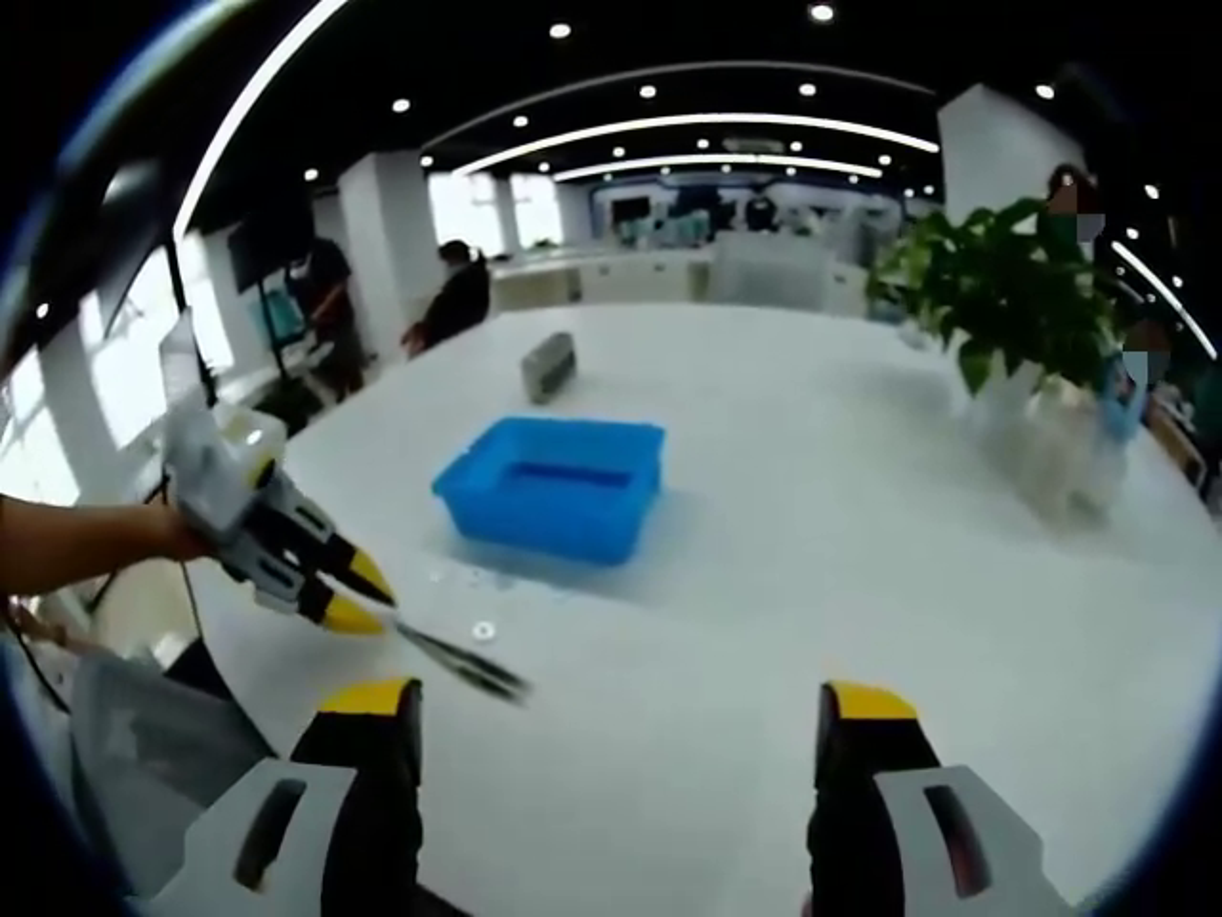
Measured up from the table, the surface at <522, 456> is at 1.7 centimetres.
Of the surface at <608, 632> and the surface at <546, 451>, the surface at <546, 451> is higher.
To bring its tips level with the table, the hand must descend 10.0 centimetres.
